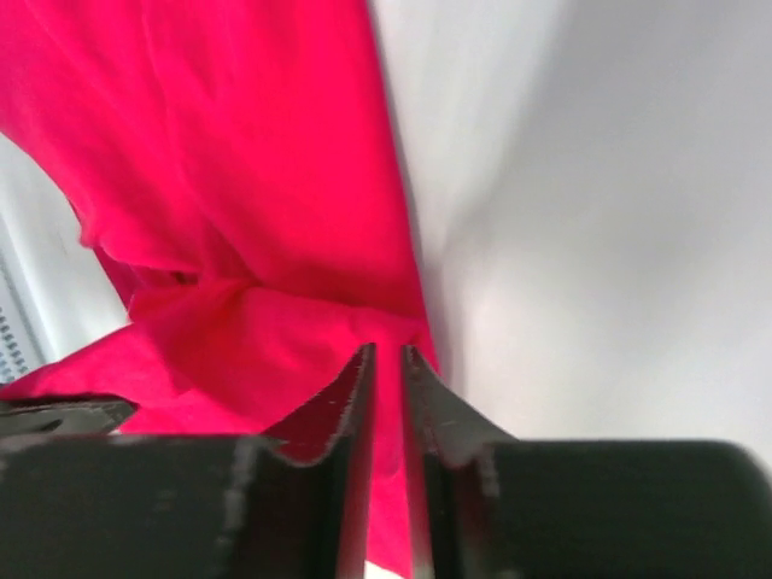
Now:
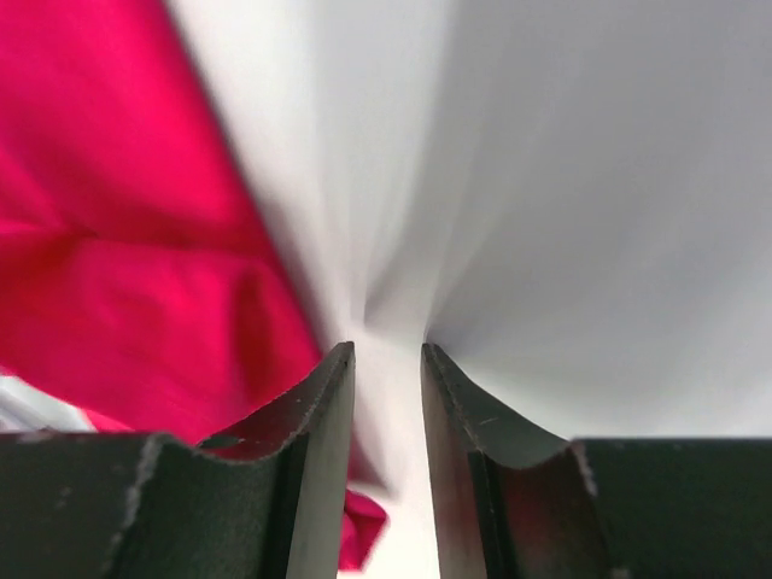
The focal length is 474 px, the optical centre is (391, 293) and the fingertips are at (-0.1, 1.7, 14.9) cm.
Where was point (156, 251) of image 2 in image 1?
[324, 305]
